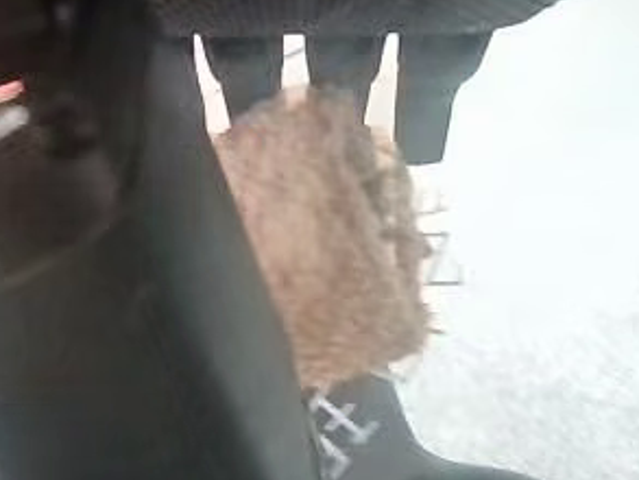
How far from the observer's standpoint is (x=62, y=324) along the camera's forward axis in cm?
6.1

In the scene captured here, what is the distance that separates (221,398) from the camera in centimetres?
7.3

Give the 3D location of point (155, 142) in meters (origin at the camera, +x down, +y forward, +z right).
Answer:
(-0.009, 0.061, -0.015)

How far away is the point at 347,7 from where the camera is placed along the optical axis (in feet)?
0.239

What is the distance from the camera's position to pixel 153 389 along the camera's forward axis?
6.8 cm

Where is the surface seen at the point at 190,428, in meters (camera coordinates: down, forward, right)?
(0.020, 0.072, -0.014)

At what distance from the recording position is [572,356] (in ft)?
1.922

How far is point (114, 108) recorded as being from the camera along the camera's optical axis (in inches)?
2.21

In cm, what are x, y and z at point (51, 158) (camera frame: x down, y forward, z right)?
(-0.7, 5.3, -2.2)

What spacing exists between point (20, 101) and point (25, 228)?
11mm

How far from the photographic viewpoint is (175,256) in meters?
0.064

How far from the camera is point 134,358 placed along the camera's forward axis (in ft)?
0.214

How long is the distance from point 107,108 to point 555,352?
59.4 cm

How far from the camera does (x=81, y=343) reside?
0.204ft
